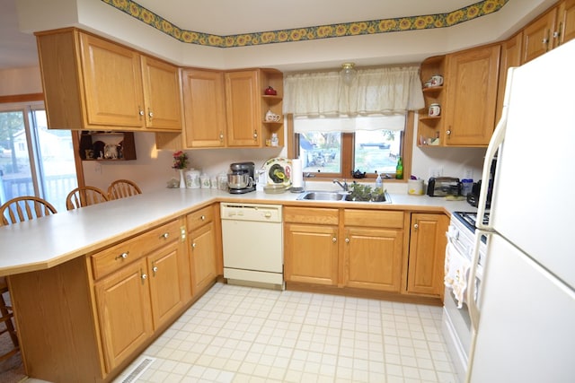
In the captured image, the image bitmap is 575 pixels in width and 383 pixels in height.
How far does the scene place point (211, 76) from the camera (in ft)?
9.32

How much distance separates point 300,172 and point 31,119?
3.81 m

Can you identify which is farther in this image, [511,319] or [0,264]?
[0,264]

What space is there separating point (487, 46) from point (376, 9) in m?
0.86

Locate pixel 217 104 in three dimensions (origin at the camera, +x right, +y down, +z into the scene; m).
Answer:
(-0.69, -0.86, 2.88)

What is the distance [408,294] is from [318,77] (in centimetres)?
219

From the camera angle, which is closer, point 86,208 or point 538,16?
point 538,16

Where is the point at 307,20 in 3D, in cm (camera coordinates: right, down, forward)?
(17, -142, 241)

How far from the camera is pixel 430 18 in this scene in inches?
92.3

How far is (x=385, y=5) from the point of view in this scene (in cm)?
217

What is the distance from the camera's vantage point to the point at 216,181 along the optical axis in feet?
10.5

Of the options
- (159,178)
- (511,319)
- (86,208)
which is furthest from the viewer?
(159,178)

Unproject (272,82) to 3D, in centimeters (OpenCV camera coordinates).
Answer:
(-16, -114, 306)

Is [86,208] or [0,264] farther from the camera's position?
[86,208]

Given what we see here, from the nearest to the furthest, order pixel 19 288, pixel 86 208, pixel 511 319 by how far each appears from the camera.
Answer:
1. pixel 511 319
2. pixel 19 288
3. pixel 86 208

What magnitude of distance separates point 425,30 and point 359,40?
52 centimetres

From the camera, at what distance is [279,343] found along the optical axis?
6.73 feet

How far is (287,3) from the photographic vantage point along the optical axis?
2.12 m

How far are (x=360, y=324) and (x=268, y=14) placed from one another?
2.54 meters

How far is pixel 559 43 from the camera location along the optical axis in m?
1.51

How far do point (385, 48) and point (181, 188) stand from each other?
2.46 meters

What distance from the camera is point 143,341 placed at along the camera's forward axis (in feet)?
6.29

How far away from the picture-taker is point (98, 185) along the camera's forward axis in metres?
3.75
